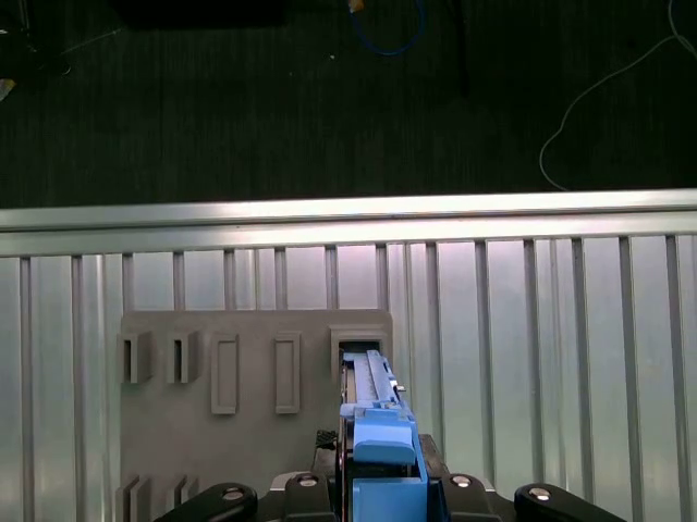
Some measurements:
> How much greater is the camera distance to the spot at pixel (x=208, y=99) than to the blue rail seen at (x=381, y=440) (cm)? Round it. Answer in a sentence.
Depth difference is 104 cm.
> How much greater is the camera distance to the spot at pixel (x=202, y=66) than to the spot at pixel (x=244, y=433) (cm)? Round it. Answer in a sentence.
Depth difference is 84 cm.
> How much greater is the camera distance to the spot at pixel (x=113, y=59) than to the spot at pixel (x=596, y=402) (cm)? Round it. Answer in a sentence.
Depth difference is 81 cm.
> i need the depth for the spot at pixel (x=163, y=367)
Answer in cm. Round it. Answer in a sentence.
It's 32 cm away.
> Give me the depth of the spot at pixel (x=41, y=404). Answer in cm. Round it. Answer in a sentence.
It's roughly 33 cm from the lens.
> The spot at pixel (x=202, y=66) and the blue rail seen at (x=381, y=440): distance (cm)? Round it. Tell me briefly.
approx 127 cm
